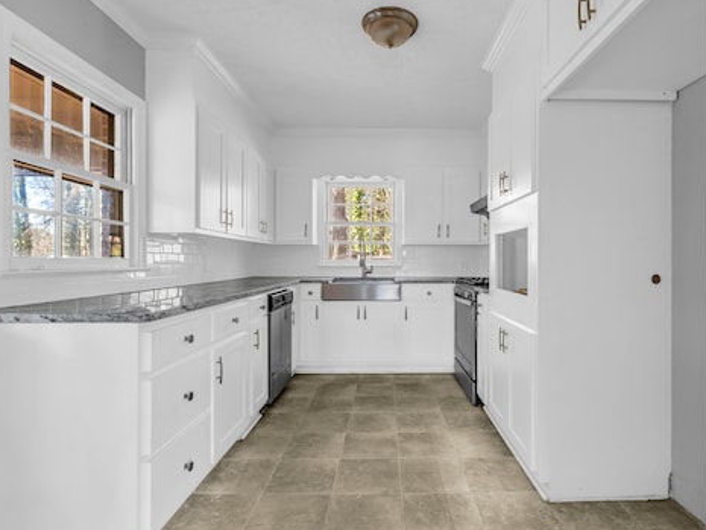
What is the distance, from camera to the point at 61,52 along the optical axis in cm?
213

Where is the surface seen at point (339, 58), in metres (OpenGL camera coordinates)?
(-0.08, 1.42, -2.99)

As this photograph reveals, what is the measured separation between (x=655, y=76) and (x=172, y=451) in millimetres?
2553

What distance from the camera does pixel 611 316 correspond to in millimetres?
1884

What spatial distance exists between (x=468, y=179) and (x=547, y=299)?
2817mm

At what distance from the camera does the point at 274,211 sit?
469cm

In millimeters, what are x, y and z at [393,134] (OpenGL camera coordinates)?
(458, 1411, -4634)

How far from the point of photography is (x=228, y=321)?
249cm

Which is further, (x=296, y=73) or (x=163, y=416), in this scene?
(x=296, y=73)

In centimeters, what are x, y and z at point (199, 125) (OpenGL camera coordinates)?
(-98, 91, -292)

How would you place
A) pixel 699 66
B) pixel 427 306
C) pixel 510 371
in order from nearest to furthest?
1. pixel 699 66
2. pixel 510 371
3. pixel 427 306

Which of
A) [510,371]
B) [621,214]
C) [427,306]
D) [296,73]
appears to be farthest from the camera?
[427,306]

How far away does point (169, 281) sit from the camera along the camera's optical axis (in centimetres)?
306

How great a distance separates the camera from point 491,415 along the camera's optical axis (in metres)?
2.88

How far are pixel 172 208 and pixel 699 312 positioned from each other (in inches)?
114

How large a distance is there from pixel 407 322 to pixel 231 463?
2.15m

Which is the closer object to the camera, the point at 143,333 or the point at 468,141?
the point at 143,333

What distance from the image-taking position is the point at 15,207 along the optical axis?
1922 mm

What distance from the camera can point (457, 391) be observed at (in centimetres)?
363

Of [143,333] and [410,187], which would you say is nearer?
[143,333]

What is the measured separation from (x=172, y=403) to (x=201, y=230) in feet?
4.51

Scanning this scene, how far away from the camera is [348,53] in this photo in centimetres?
291

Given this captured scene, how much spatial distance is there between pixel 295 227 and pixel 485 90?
2336mm
